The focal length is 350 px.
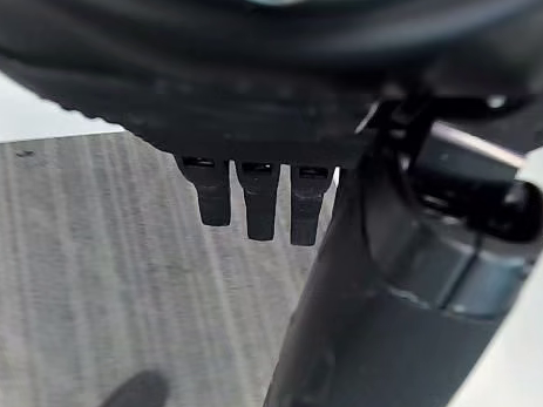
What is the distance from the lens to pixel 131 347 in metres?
0.531

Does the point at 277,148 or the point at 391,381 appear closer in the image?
the point at 391,381

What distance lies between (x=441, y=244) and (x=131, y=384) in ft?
1.856

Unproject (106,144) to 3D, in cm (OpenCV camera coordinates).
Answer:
(-27.8, -9.7, 65.7)

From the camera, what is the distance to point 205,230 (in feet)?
2.028

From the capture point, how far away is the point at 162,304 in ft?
1.846

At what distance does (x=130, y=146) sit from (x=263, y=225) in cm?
56.9

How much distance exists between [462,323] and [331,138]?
0.041 m

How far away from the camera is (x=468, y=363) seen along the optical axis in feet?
0.185

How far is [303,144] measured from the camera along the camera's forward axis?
78mm

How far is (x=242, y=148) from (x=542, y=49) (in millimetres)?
59

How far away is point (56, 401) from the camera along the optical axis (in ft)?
1.583

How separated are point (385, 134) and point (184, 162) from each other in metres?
0.067

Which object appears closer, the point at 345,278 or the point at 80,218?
the point at 345,278

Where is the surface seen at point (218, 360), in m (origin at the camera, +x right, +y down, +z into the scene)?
(-0.080, 0.238, 0.530)

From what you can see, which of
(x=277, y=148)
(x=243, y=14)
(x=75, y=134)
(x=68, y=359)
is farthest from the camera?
(x=75, y=134)

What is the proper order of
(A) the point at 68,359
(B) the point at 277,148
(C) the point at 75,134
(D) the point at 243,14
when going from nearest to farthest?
(D) the point at 243,14, (B) the point at 277,148, (A) the point at 68,359, (C) the point at 75,134

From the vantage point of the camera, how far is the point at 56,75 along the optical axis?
59 mm

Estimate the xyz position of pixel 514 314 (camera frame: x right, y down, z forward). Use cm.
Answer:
(26.7, 12.2, 35.3)

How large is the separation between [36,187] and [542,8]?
69.1cm

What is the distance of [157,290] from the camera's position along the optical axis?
0.571 meters

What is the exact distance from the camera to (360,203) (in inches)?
2.35

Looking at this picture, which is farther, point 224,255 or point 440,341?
point 224,255
